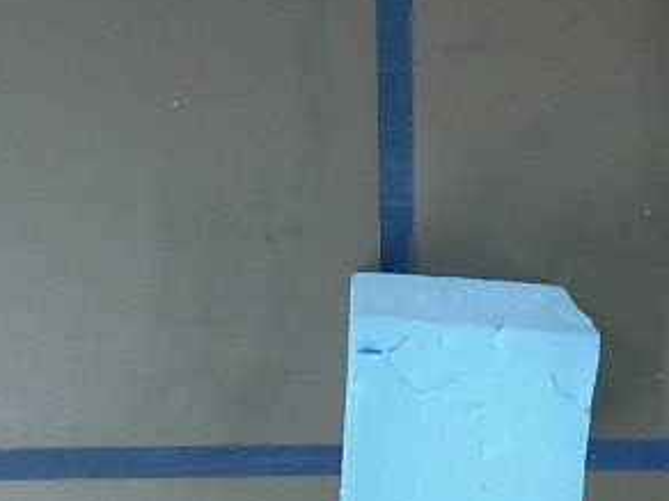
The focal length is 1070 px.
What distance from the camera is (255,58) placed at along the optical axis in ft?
0.970

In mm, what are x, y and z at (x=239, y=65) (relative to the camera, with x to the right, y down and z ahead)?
(-25, -50, 296)

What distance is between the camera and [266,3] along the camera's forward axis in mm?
293

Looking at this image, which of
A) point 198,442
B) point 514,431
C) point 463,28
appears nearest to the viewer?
point 514,431

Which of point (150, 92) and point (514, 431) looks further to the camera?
point (150, 92)

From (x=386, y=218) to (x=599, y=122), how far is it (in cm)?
6.5

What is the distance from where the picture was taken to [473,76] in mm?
292

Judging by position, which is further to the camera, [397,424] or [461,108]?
[461,108]

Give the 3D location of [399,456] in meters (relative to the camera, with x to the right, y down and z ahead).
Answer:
(0.015, 0.049, 0.251)

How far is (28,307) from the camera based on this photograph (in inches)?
12.32

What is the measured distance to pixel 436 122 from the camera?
295mm

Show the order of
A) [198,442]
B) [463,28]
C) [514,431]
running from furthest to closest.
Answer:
[198,442]
[463,28]
[514,431]

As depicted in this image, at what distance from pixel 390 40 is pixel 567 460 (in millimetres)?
122

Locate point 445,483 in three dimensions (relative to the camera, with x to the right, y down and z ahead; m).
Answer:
(0.027, 0.056, 0.252)

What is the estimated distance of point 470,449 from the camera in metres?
0.250

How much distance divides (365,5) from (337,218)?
2.29 inches

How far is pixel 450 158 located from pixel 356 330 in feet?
0.235

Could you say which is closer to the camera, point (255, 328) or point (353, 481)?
point (353, 481)

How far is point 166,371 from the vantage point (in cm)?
31.4

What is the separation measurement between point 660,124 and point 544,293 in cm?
5.7

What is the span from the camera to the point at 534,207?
0.297m

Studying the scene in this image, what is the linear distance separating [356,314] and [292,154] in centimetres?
6.6

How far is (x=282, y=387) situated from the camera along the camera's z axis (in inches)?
12.30
